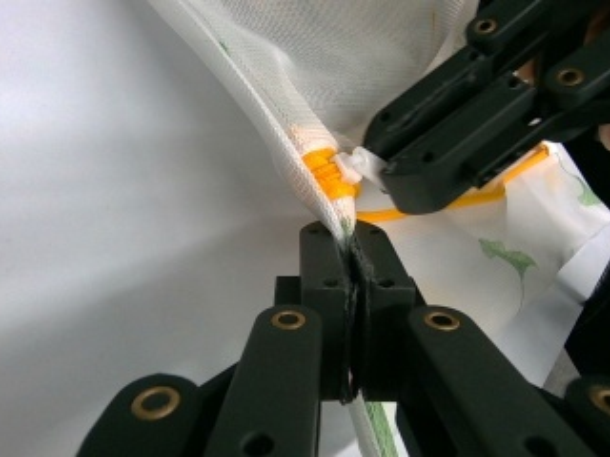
Prompt: pixel x=264, y=109 vs pixel x=140, y=414, which is further away
A. pixel x=264, y=109
B. pixel x=140, y=414
Response: A

Prompt: Which of pixel x=98, y=157 and pixel x=39, y=286 is the camera farther from?
A. pixel x=39, y=286
B. pixel x=98, y=157
Response: B

Prompt: Nearer to camera: pixel x=296, y=120, or pixel x=574, y=183?
A. pixel x=296, y=120
B. pixel x=574, y=183
Response: A

Prompt: Tell me the distance from the viewpoint to pixel x=490, y=155.
A. 11.6 cm
B. 23.5 cm
Response: A

Prompt: How long would a straight line from pixel x=39, y=286 to pixel x=490, y=155 be?
A. 12.6 cm
B. 22.8 cm
C. 3.8 cm
D. 7.0 cm
Response: A

Prompt: How far would I have to move to get from pixel x=140, y=414 to pixel x=296, y=120 in a straight line?
A. 13.4 cm
B. 24.5 cm
C. 7.3 cm
Response: C

Prompt: Quick check: how far is pixel x=574, y=183 from pixel x=98, y=157?
A. 39.7 cm
B. 70.5 cm
Response: A

